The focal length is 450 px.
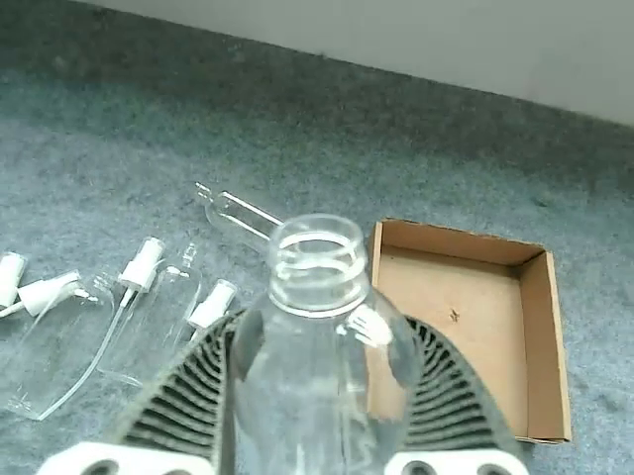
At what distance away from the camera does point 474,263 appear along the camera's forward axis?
0.408 metres

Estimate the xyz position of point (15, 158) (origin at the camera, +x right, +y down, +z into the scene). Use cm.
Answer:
(-27.6, -7.0, 39.4)

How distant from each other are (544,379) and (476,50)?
1.066 feet

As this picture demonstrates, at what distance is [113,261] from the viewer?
365 mm

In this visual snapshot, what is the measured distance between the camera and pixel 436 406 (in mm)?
89

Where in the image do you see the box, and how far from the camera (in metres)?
(451,286), 0.396 metres

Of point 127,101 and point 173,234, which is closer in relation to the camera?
point 173,234

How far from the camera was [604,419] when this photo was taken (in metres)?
0.365

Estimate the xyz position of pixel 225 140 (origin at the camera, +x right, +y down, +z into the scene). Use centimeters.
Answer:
(-10.0, -9.5, 43.4)

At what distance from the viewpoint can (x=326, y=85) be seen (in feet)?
1.576

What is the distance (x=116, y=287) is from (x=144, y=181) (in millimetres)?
101

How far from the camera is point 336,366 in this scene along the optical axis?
0.099 m

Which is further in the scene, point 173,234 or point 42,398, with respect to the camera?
point 173,234

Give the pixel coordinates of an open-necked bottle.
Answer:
(315,286)

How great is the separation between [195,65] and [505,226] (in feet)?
1.165

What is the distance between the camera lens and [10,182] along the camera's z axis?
1.259ft

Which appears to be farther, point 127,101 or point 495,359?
point 127,101

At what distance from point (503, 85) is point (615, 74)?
0.355 ft

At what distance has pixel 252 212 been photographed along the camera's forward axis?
1.321ft
